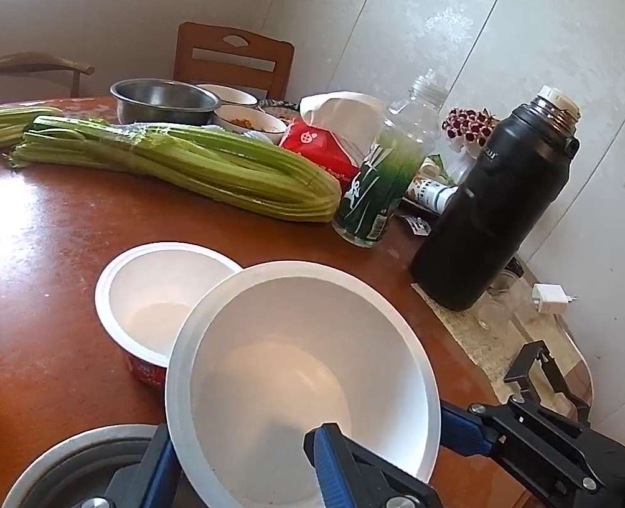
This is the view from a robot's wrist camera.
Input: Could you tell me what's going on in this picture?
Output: A gripper reaches around a white bowl on a wooden table that also holds celery, a bottle, a flask and other bowls.
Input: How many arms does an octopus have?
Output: Eight
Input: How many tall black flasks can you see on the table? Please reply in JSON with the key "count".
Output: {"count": 1}
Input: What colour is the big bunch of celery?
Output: Light green
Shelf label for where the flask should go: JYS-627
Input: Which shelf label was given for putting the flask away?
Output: JYS-627
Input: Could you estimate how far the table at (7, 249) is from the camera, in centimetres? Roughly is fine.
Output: 26cm
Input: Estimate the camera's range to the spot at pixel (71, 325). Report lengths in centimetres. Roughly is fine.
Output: 23cm
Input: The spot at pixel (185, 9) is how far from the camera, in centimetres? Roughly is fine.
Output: 113cm
